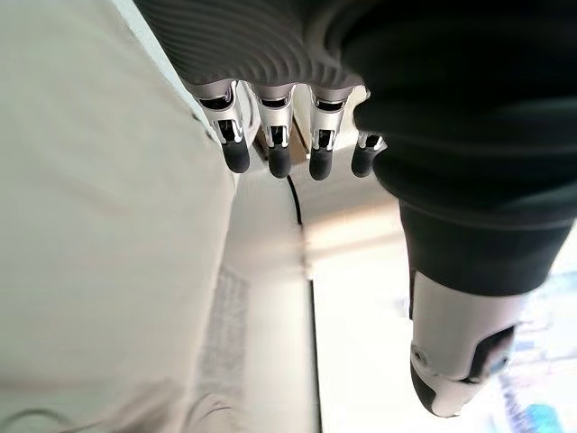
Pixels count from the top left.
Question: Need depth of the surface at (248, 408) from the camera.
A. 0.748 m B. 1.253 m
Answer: B.

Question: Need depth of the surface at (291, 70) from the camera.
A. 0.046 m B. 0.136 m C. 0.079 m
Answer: C.

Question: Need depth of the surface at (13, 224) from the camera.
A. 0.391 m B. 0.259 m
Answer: B.

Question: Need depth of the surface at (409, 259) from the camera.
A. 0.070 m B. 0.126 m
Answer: A.

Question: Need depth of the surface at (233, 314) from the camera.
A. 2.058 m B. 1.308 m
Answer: B.

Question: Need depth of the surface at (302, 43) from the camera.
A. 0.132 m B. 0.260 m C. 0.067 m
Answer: C.

